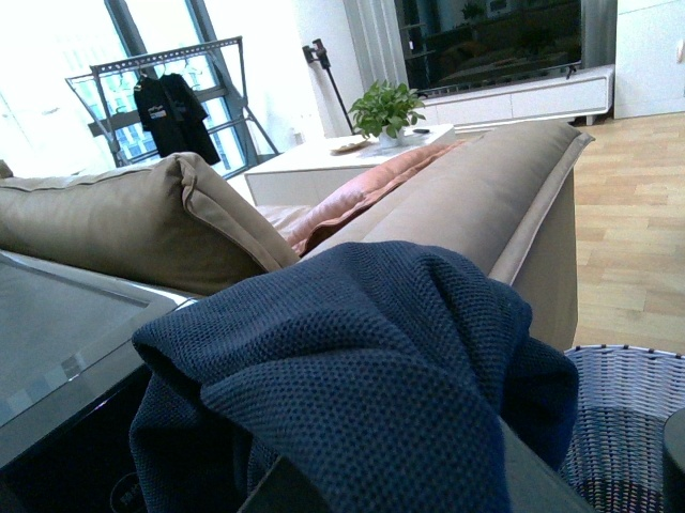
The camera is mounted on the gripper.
| more distant: the point at (32, 449) or the point at (272, 336) | point at (32, 449) |
| depth at the point at (385, 249) (mm) | 94 |
| sensor-to-point at (325, 376) distance (mm) | 62 |
| camera proximity the point at (255, 312) vs the point at (154, 425) | point at (255, 312) |
